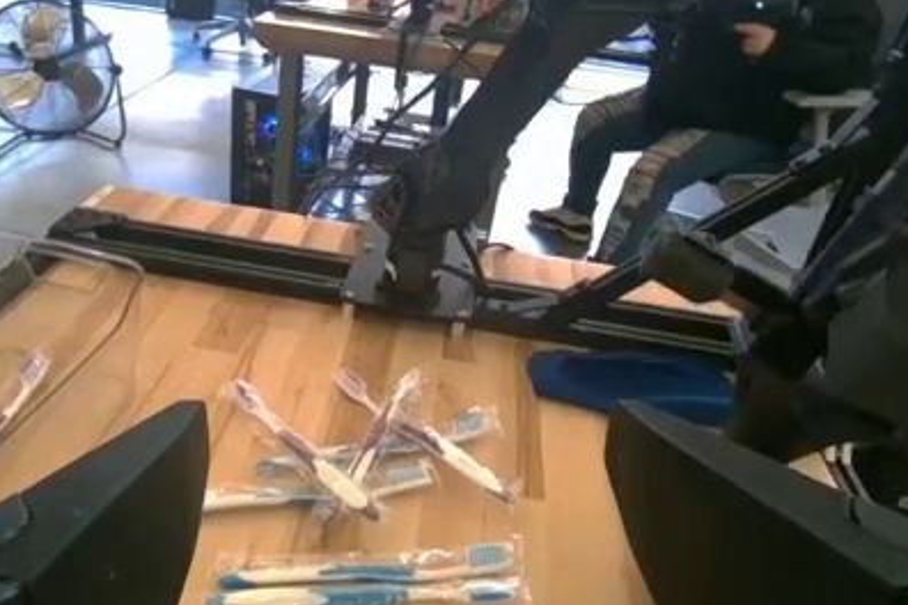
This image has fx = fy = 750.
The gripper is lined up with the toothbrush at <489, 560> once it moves 77 millimeters right and 265 millimeters down.
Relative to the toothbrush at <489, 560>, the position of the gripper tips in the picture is higher.
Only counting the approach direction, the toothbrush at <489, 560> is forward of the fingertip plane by 298 millimeters.
